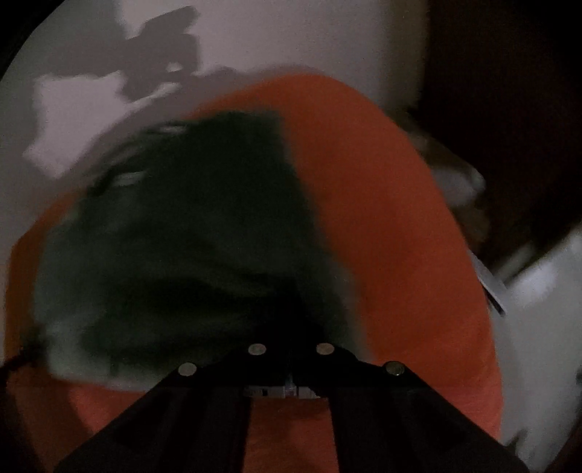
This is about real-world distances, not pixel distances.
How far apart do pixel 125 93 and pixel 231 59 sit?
0.348 metres

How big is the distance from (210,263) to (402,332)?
0.152 metres

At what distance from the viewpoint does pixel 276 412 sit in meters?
0.129

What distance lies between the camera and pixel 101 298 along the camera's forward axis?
157mm

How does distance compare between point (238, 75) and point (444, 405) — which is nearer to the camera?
point (444, 405)

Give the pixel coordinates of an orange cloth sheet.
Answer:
[382, 218]

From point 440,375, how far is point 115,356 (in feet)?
0.883

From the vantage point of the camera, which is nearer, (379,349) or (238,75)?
(379,349)

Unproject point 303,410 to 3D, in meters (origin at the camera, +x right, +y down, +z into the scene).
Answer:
(0.010, 0.118, 0.127)

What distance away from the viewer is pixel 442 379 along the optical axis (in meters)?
0.120

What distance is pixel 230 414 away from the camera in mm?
49

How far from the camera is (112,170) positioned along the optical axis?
29.2 cm

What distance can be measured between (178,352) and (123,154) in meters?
0.386

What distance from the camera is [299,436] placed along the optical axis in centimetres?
11.9

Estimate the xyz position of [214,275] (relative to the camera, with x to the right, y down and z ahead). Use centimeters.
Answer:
(-5.4, 2.2, 15.2)

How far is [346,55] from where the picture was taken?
53.1 cm

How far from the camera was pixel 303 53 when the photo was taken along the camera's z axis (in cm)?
51.2

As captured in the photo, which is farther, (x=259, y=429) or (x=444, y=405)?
(x=259, y=429)
